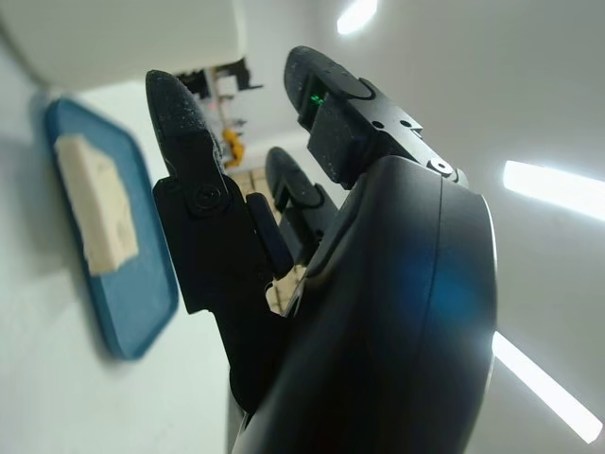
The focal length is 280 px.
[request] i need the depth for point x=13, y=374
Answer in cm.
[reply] roughly 14.7 centimeters
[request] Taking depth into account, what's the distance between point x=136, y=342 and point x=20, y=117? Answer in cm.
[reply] roughly 20.5 centimeters
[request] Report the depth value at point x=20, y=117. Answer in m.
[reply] roughly 0.194 meters
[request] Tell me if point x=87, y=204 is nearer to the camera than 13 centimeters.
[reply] no
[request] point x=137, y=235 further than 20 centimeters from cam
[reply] yes
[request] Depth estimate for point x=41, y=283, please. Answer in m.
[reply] roughly 0.182 meters
